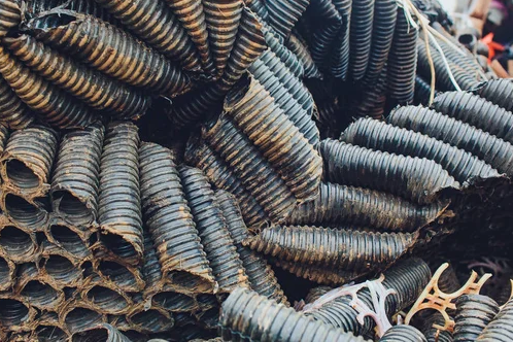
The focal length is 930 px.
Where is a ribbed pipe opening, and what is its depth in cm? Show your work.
Location: (150, 320)
Edges: (130, 318), (169, 322)
Size in the image = √((169 − 130)² + (322 − 318)²) = 39 px
Physical size ≈ 4.8 cm
Depth = focal length × physical size / size in the image = 930 × 4.8 / 39 = 114.5 cm
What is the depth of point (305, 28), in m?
1.35
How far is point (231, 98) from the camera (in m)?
1.17
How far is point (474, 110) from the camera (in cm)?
122.4
